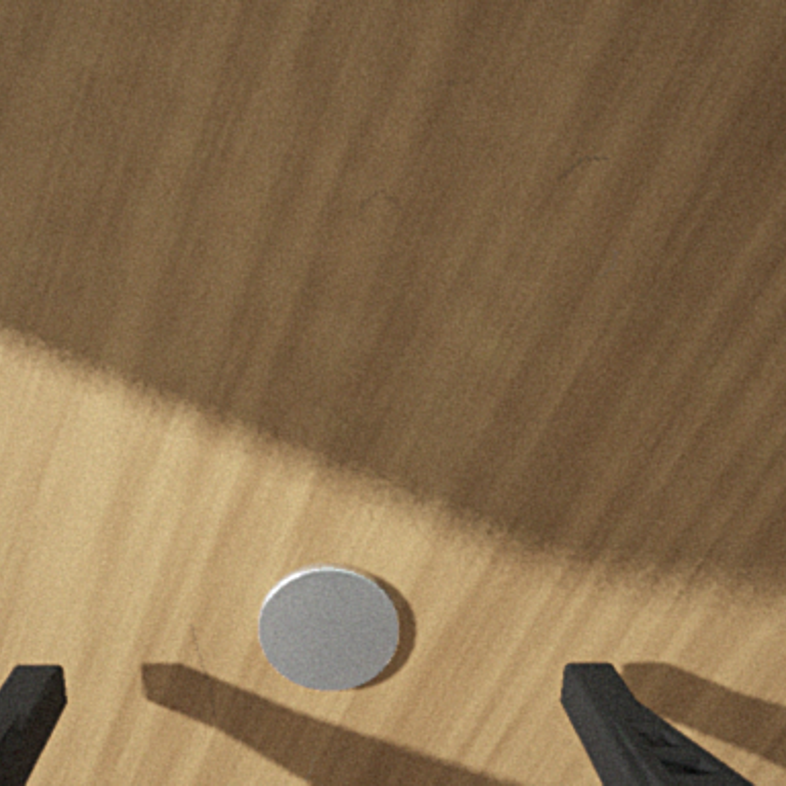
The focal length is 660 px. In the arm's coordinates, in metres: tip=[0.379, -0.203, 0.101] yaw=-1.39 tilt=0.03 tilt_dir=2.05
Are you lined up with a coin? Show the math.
Coin: at (328, 627)
Spot straight below the gripper: (315, 654)
Error right in the picture: about 0.002 m
Error up in the picture: about 0.005 m
Picture right, in the arm's axes = (cos(yaw), sin(yaw)) = (cos(-1.39), sin(-1.39)) = (0.180, -0.984)
Picture up, in the arm's axes = (-sin(yaw), cos(yaw)) = (0.984, 0.180)
Move = error right * picture right + error up * picture up = 0.002 * (0.180, -0.984) + 0.005 * (0.984, 0.180) = (0.005, -0.001) m
Target = tip + move = (0.379, -0.203) + (0.005, -0.001) = (0.384, -0.204) m
Distance to move = sqrt(0.005^2 + (-0.001)^2) = 0.005 m
Lined up (within 0.02 m)? 0.005 < 0.02, so yes
